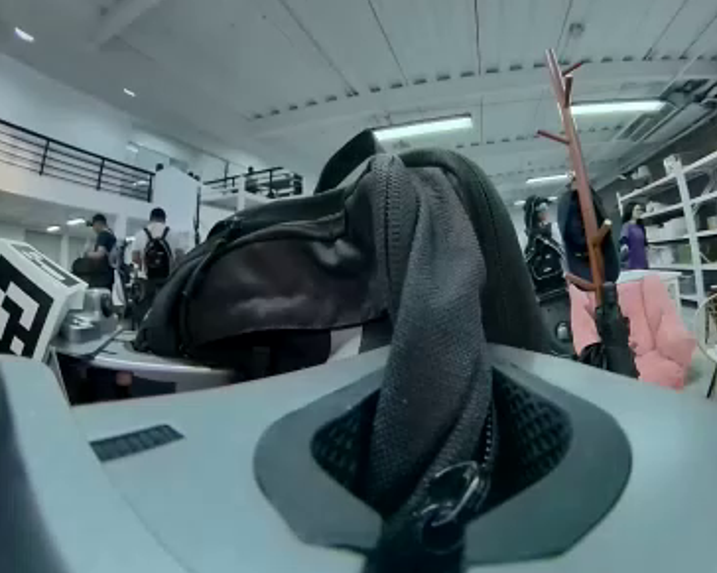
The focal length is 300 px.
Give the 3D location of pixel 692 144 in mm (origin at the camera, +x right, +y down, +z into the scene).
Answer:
(4514, -1666, 2078)

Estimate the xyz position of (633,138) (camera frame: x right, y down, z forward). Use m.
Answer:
(3.996, -1.996, 2.760)

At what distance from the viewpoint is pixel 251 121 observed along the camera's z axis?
328.5cm

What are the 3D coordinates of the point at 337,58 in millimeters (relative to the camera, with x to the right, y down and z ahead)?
(-299, -1898, 2121)

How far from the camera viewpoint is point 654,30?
1025mm

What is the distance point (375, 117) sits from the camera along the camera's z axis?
119.62 inches

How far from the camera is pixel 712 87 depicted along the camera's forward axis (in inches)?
48.31

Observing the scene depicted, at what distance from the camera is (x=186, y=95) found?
8.820 feet

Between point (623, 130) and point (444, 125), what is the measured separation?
3095mm

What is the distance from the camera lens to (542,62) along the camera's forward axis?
72.37 inches

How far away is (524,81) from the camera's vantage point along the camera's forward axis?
2.009 meters

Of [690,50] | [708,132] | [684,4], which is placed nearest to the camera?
[684,4]

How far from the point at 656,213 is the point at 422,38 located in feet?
13.817

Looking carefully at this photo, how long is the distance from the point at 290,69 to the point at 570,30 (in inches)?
99.50

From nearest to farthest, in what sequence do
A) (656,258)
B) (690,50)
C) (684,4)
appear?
1. (684,4)
2. (690,50)
3. (656,258)

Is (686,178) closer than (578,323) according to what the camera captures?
No

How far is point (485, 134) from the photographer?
357.0cm

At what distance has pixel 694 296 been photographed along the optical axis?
239.8 cm

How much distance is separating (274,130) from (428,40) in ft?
6.730

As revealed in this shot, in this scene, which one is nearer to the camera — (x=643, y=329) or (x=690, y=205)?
(x=643, y=329)

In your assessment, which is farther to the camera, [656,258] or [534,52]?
[656,258]

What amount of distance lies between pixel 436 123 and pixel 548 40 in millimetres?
1351

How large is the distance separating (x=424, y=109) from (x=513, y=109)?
3.811 feet
